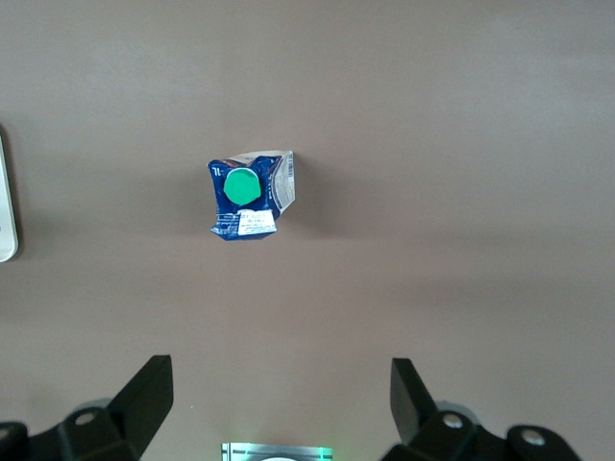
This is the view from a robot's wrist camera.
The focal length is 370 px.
What is the distance between the camera and the tray at (5, 211) (cm)? 54.5
If I'm looking through this camera, how far away is the milk at (250, 195) (cm)? 34.0
More than 27 cm between the camera and the spot at (356, 429)? Yes
Measure how far the tray at (5, 211) and the spot at (408, 353) are from each other. Use cm. 65.4
Distance, the milk at (250, 195) to the spot at (356, 429) (cm)? 49.8
i need the depth for the spot at (598, 132)
Use cm. 50.5
Which is the closer of the two, the spot at (416, 152) or the spot at (408, 353)? spot at (416, 152)
